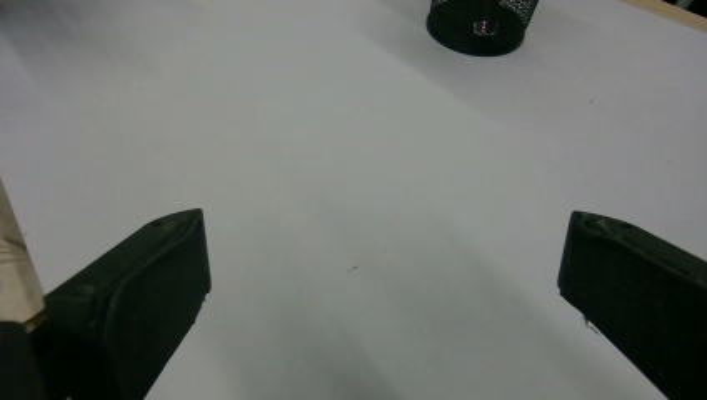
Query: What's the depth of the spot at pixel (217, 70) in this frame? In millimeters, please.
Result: I'd estimate 268 mm.
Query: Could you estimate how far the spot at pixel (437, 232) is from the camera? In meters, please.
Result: About 0.195 m from the camera.
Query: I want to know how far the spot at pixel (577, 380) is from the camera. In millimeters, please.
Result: Somewhere near 155 mm.
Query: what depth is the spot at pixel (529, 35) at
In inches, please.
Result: Roughly 12.1 in.
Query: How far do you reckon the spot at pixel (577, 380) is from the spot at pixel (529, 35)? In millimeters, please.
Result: They're about 272 mm apart.
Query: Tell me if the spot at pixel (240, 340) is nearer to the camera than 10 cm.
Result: no
